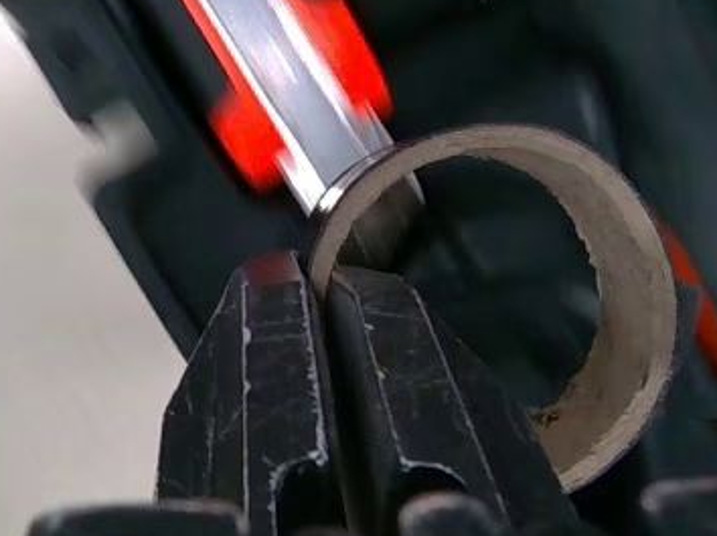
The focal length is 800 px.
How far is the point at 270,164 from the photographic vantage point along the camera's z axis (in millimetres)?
123

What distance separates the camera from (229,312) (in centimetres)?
8.5

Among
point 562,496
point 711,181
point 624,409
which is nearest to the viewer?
point 562,496

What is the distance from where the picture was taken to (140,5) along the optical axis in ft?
0.40

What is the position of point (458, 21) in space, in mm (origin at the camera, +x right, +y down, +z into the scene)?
(16, -40, 132)

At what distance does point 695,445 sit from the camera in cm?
14.0

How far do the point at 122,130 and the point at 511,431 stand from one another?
82mm

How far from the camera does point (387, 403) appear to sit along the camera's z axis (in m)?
0.07

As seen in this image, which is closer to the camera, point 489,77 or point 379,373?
point 379,373

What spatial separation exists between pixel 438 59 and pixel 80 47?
57mm

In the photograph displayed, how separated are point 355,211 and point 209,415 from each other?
5.3cm

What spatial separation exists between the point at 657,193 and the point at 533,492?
83mm

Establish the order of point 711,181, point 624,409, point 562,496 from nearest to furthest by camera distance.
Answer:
point 562,496 < point 624,409 < point 711,181

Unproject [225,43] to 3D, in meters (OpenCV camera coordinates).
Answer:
(-0.020, -0.034, 0.120)

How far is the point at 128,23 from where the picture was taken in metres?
0.12

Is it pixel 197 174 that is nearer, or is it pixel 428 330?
pixel 428 330

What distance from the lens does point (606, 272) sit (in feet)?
0.40

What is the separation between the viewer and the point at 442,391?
0.07 m

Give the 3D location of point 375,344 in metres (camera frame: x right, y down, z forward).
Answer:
(0.001, 0.007, 0.077)

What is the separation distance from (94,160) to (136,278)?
0.02 m

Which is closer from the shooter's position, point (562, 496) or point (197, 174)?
point (562, 496)

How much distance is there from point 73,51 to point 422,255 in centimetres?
6.4

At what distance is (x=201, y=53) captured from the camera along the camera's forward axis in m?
0.12
